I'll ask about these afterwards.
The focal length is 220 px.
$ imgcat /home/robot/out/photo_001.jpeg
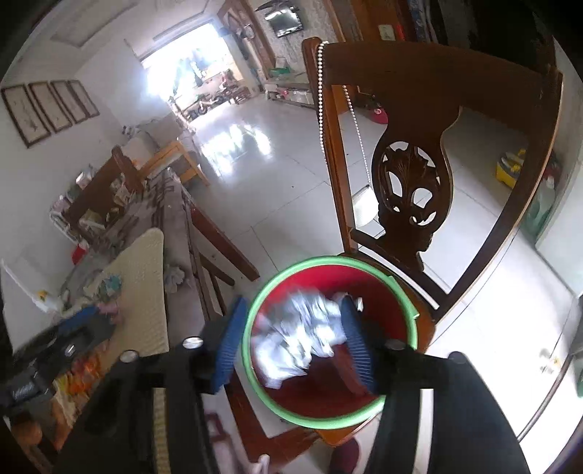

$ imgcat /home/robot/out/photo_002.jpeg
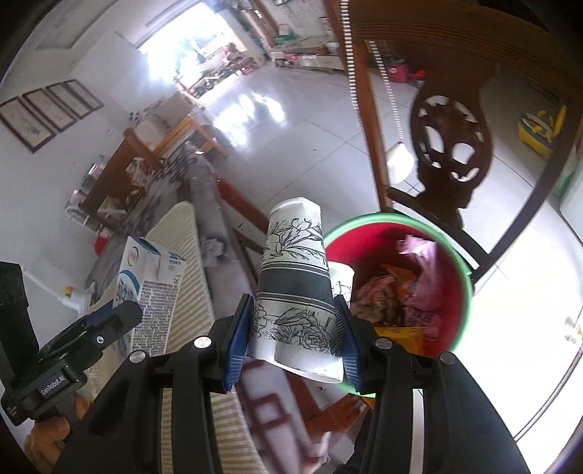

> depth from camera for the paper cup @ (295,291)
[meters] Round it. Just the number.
0.10
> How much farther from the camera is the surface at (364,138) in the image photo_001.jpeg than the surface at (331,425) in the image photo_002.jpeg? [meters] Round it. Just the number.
1.43
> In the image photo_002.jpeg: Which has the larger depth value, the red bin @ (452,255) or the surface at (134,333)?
red bin @ (452,255)
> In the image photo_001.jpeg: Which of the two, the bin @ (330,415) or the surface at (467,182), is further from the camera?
surface at (467,182)
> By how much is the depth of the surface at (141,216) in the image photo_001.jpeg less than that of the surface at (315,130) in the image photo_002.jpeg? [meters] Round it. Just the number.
1.04
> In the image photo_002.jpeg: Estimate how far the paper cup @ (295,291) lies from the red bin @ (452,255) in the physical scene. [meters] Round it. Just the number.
0.25
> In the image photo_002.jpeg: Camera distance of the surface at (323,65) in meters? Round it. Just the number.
1.94
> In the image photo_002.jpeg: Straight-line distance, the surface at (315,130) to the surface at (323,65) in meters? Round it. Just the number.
1.23
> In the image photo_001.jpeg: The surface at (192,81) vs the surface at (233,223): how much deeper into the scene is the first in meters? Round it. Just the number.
2.16
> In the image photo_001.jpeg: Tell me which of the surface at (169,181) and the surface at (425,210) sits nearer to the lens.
surface at (425,210)
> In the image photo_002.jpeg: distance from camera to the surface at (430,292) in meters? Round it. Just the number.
0.29
